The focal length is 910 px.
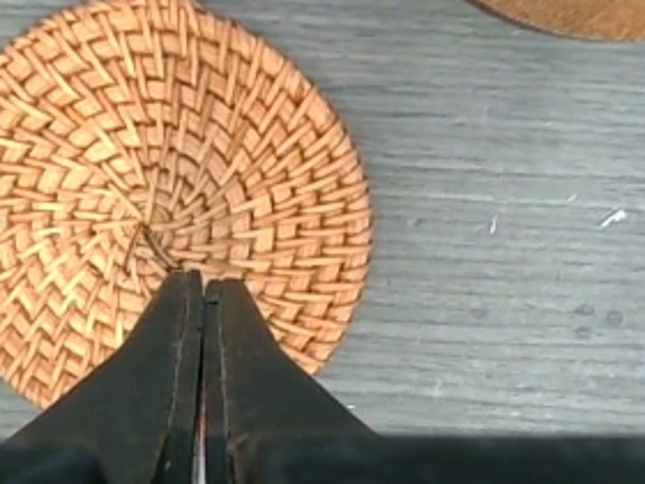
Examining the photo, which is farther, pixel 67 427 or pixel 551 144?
pixel 551 144

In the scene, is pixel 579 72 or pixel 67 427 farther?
pixel 579 72

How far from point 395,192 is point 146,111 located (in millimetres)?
57

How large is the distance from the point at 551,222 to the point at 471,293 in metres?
0.023

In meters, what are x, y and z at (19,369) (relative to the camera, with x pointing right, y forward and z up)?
(-0.069, 0.202, -0.029)

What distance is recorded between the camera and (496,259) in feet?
0.672

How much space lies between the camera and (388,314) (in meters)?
0.207

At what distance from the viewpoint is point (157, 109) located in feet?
0.630

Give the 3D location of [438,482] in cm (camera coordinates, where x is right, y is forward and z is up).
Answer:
(0.4, 3.5, -0.9)

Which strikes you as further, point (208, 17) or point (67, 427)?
point (208, 17)

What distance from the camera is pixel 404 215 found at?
0.202 m

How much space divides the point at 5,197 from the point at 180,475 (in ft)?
0.458

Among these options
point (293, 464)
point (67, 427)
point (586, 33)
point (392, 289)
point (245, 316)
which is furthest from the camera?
point (392, 289)

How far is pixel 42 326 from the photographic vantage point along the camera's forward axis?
0.199 m

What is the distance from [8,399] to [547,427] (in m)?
0.124

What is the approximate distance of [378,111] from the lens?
197 mm

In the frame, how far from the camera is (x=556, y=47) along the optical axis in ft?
0.642

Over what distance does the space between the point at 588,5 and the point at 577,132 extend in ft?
0.093

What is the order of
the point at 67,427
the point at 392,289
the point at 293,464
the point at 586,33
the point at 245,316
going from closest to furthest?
the point at 293,464 < the point at 67,427 < the point at 245,316 < the point at 586,33 < the point at 392,289

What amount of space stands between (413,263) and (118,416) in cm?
12.5

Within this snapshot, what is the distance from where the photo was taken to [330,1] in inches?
7.55

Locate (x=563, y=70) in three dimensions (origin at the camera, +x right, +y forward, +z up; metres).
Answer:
(0.051, 0.197, 0.037)

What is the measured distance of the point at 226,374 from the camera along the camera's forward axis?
99mm
